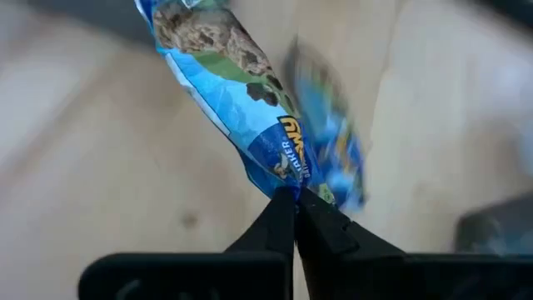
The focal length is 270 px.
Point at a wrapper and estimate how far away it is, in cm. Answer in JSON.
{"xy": [217, 62], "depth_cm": 11.5}
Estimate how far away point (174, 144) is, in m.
0.16
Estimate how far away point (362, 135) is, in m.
0.21
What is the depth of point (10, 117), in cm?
14.3
